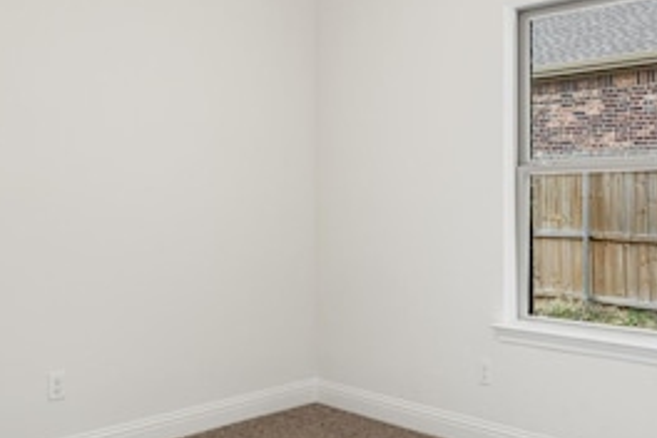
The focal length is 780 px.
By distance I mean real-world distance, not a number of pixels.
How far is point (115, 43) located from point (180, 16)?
14.3 inches

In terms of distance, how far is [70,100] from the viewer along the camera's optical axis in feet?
11.7

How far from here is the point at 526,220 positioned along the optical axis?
3478 mm

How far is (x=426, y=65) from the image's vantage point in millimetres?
3747

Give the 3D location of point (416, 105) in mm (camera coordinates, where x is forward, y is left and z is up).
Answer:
(3807, -451, 564)

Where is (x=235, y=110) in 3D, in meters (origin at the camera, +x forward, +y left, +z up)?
(4.10, 0.45, 0.56)

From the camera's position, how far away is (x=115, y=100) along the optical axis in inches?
146

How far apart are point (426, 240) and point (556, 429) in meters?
1.09

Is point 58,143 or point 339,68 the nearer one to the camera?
point 58,143

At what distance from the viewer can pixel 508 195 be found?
11.3 ft

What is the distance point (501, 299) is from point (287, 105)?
64.7 inches

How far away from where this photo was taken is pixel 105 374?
3727mm

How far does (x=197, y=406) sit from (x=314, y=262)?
3.21 ft

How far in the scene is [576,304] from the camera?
11.0 feet

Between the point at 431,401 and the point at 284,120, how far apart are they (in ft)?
5.52

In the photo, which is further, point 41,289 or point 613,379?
point 41,289

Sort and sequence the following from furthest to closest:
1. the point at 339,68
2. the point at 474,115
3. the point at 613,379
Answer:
the point at 339,68, the point at 474,115, the point at 613,379

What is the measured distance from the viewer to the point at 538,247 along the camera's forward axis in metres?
3.48

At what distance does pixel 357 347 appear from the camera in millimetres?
4214

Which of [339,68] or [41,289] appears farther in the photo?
[339,68]

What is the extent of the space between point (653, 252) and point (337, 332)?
6.18 feet

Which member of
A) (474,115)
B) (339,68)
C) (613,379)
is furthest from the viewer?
(339,68)

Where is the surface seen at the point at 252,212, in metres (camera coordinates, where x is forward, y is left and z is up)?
(4.20, 0.37, 0.04)
